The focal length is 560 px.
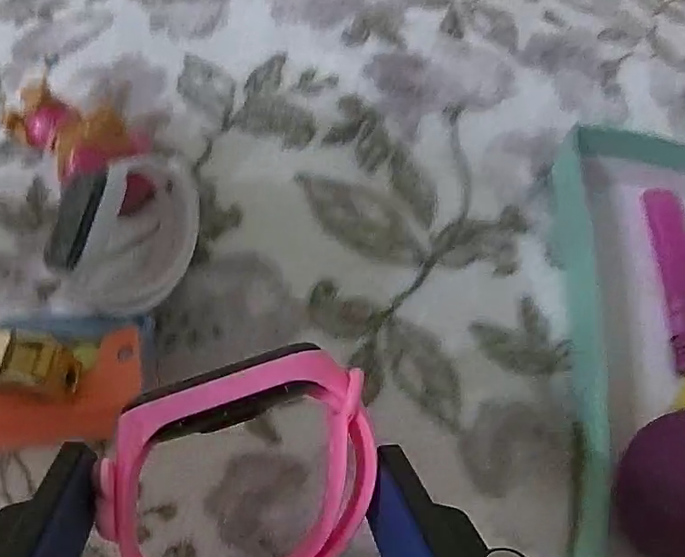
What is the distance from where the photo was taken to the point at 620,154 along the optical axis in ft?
0.689

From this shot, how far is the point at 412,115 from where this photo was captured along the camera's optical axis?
0.779ft

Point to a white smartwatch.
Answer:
(114, 230)

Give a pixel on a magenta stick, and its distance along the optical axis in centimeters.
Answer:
(678, 285), 19.2 centimeters

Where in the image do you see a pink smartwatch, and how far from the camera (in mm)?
[244,482], 168 mm

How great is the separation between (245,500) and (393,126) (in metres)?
0.160

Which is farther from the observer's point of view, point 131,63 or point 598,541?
point 131,63

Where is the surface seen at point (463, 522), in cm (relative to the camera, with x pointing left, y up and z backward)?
(-2.3, -4.2, -9.1)

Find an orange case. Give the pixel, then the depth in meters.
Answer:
[53,412], 0.154 meters

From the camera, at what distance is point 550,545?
0.524 ft

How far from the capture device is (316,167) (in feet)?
0.734

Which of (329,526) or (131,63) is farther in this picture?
(131,63)

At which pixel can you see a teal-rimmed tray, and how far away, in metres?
(594, 363), 0.162 metres

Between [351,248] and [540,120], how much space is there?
0.370ft

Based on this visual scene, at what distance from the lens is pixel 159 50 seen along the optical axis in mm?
259

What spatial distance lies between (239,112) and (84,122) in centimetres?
7.2

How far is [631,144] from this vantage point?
0.206m

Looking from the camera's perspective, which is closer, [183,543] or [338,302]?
[183,543]

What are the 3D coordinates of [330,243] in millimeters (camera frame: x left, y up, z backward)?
(4, 13, -208)

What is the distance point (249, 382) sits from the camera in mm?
106

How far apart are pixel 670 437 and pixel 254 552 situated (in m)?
0.129

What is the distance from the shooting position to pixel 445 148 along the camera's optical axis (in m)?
0.230
